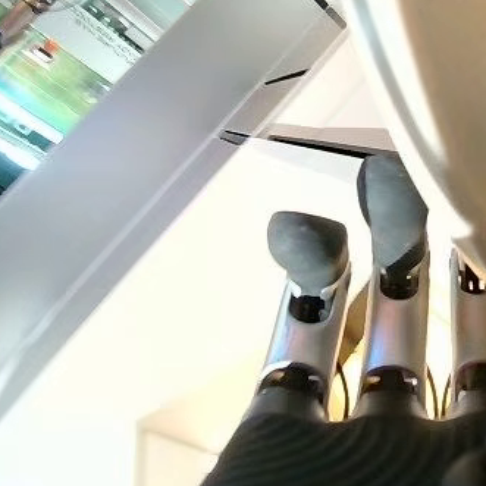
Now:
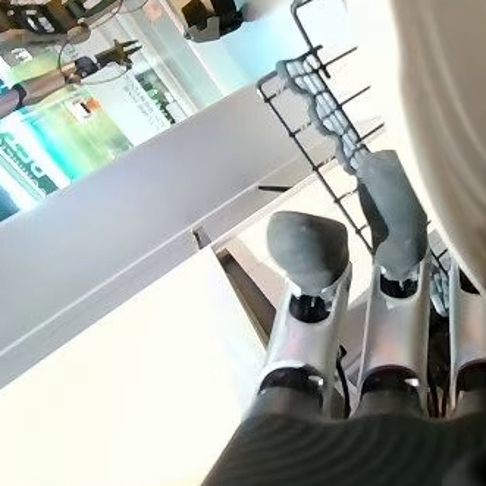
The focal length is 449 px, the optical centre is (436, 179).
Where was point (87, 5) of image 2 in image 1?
out of view
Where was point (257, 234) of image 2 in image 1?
[299, 114]
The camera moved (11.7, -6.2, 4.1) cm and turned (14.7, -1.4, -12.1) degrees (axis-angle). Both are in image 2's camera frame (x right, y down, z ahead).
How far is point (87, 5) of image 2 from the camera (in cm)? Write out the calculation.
Same point in image 1: out of view, so can't triangulate
Depth by eye ≈ 154.9 cm
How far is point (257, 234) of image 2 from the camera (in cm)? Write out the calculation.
Same point in image 1: (299, 114)
Lens distortion: small
Without the rotation = (299, 114) rotated by (-14.7, 1.4, 12.1) degrees = (317, 203)
Shift in x = 317 − 257 = 60 px
Pixels from centre = 317 − 436 = -119 px
Depth = (focal length × move right − pixels from centre × move ahead) ÷ shift = (449 × 11.7 − (-119) × 4.1) ÷ 60 = (5253.3 − (-487.9)) ÷ 60 = 5741.2 ÷ 60 = 95.7 cm
